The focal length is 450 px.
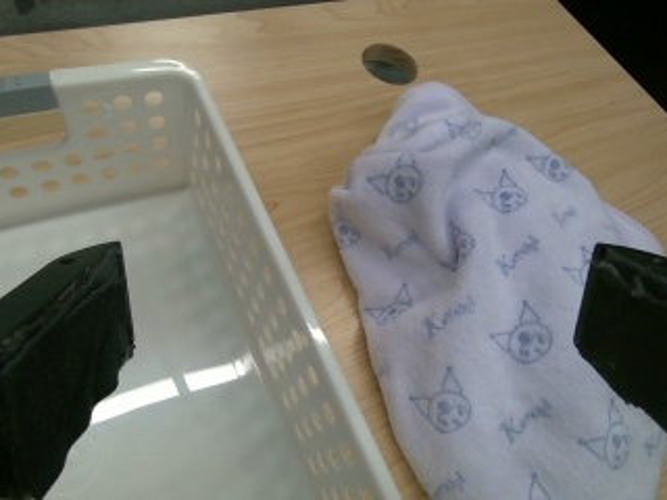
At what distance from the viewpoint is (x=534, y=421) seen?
0.215 m

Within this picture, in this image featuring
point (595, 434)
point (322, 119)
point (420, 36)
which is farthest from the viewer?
point (420, 36)

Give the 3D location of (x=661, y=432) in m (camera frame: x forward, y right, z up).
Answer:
(0.227, 0.158, -0.088)

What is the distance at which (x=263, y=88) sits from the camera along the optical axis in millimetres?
337

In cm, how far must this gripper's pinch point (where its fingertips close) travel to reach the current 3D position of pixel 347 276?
16.4

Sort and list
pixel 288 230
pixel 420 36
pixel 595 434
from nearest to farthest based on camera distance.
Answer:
pixel 595 434, pixel 288 230, pixel 420 36

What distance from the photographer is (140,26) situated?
0.338 m

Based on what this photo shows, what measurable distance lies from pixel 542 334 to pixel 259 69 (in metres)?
0.270

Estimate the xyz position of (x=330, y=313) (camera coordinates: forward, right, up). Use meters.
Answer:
(0.264, -0.002, -0.037)

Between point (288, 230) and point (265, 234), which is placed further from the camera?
point (288, 230)

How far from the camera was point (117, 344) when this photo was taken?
3.17 inches

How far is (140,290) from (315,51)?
24.6cm

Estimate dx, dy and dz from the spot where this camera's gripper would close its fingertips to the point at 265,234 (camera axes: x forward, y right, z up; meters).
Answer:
(0.069, -0.030, 0.014)

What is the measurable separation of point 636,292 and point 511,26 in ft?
1.529

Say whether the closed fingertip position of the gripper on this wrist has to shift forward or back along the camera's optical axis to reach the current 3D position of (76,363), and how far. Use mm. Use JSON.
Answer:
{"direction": "back", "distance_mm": 46}

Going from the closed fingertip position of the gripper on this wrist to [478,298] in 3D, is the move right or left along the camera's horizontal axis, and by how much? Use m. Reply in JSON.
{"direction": "right", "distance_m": 0.066}

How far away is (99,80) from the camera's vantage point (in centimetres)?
20.0

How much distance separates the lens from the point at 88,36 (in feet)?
1.053

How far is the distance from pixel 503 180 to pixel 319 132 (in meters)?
0.134

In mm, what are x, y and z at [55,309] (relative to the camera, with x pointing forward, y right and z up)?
(64, -41, -9)

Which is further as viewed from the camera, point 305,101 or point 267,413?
point 305,101

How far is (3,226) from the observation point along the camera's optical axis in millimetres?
235

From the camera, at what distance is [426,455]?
219 mm

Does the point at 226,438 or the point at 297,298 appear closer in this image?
the point at 297,298

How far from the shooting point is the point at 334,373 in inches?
6.36

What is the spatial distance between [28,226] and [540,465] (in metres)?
0.287
